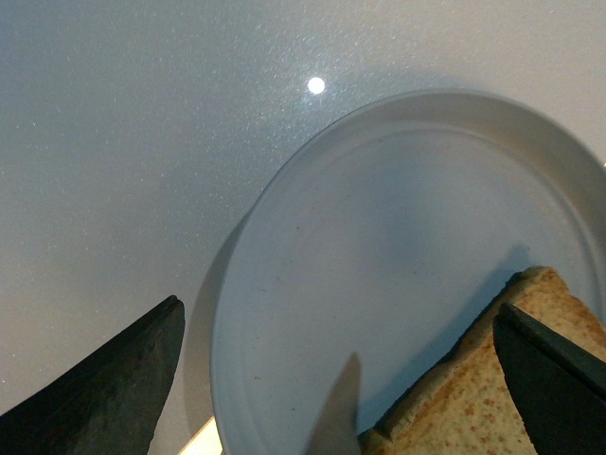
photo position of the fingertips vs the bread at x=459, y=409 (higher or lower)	higher
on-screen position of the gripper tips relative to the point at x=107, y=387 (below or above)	above
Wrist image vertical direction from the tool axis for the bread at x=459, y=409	down
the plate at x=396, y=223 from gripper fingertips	7.6 centimetres
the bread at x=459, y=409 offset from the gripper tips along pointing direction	1.3 centimetres
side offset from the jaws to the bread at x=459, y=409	right 5.2 centimetres
